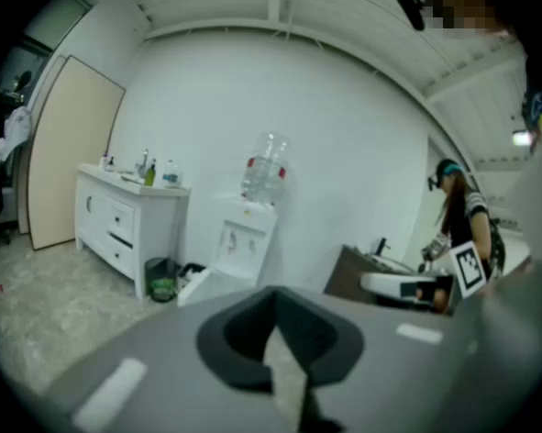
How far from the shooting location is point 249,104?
0.987 m

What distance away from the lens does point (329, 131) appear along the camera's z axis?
101.8cm

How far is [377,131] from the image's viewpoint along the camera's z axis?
998mm

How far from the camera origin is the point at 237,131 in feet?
3.336

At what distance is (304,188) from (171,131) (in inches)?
51.75

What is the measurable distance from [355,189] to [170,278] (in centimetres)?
166.8

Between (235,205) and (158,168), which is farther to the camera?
(158,168)

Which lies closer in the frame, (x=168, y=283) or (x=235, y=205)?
(x=235, y=205)

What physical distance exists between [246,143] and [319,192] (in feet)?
2.342

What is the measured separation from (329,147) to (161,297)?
5.886ft

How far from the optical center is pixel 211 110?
38.79 inches

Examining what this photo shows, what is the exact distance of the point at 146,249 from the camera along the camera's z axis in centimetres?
75.2

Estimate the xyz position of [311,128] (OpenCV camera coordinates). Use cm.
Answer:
(33.3, -73.4, 101.8)

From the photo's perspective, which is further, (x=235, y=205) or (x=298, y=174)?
(x=298, y=174)

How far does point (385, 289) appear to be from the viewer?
135 millimetres

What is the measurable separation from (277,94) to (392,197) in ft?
4.723

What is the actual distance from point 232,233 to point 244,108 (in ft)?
3.386

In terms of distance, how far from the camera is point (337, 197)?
1090 mm

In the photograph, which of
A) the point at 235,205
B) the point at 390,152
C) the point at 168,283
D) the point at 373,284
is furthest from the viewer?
the point at 390,152

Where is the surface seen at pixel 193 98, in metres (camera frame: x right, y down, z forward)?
(-0.730, -1.098, 0.961)

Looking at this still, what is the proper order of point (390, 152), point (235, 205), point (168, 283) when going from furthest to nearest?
point (390, 152) → point (168, 283) → point (235, 205)

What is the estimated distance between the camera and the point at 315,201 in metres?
1.096

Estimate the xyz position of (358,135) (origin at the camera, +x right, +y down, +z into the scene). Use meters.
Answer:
(0.778, -0.734, 1.014)
